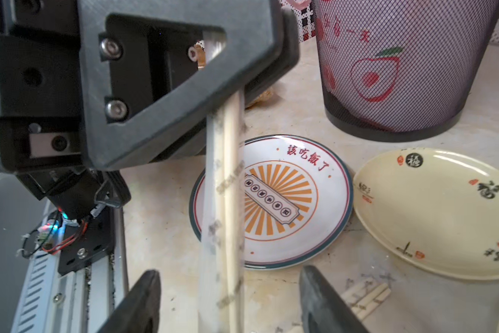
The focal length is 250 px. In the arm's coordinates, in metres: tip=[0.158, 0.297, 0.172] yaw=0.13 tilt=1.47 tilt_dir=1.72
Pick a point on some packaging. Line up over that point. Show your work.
Packaging: pixel (209, 235)
Going straight down, the gripper lands at: (228, 290)
Gap right in the image: about 0.000 m
Gap up in the image: about 0.004 m
Image right, in the arm's axes = (cos(yaw), sin(yaw)) = (cos(0.13), sin(0.13)) = (0.992, 0.130)
Image up, in the arm's axes = (-sin(yaw), cos(yaw)) = (-0.130, 0.992)
Move = gap right * image right + gap up * image up = 0.000 * (0.992, 0.130) + 0.004 * (-0.130, 0.992) = (-0.001, 0.004) m
Goal = tip + move = (0.158, 0.297) + (-0.001, 0.004) = (0.157, 0.301) m
Length of the move = sqrt((-0.001)^2 + 0.004^2) = 0.004 m
Lined up to begin with (within 0.02 m)? 0.004 < 0.02, so yes
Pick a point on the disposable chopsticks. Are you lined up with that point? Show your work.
Disposable chopsticks: pixel (228, 197)
Going straight down, the gripper lands at: (228, 290)
Gap right in the image: about 0.008 m
Gap up in the image: about 0.009 m
Image right, in the arm's axes = (cos(yaw), sin(yaw)) = (cos(0.13), sin(0.13)) = (0.992, 0.130)
Image up, in the arm's axes = (-sin(yaw), cos(yaw)) = (-0.130, 0.992)
Move = gap right * image right + gap up * image up = 0.008 * (0.992, 0.130) + 0.009 * (-0.130, 0.992) = (0.007, 0.010) m
Goal = tip + move = (0.158, 0.297) + (0.007, 0.010) = (0.165, 0.307) m
Length of the move = sqrt(0.007^2 + 0.010^2) = 0.012 m
Lined up (within 0.02 m)? 0.012 < 0.02, so yes
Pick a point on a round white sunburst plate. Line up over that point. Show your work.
Round white sunburst plate: pixel (278, 200)
Going straight down, the gripper lands at: (228, 290)
Gap right in the image: about 0.028 m
Gap up in the image: about 0.184 m
Image right, in the arm's axes = (cos(yaw), sin(yaw)) = (cos(0.13), sin(0.13)) = (0.992, 0.130)
Image up, in the arm's axes = (-sin(yaw), cos(yaw)) = (-0.130, 0.992)
Move = gap right * image right + gap up * image up = 0.028 * (0.992, 0.130) + 0.184 * (-0.130, 0.992) = (0.004, 0.186) m
Goal = tip + move = (0.158, 0.297) + (0.004, 0.186) = (0.162, 0.483) m
Length of the move = sqrt(0.004^2 + 0.186^2) = 0.186 m
Lined up to begin with (within 0.02 m)? 0.186 >= 0.02, so no
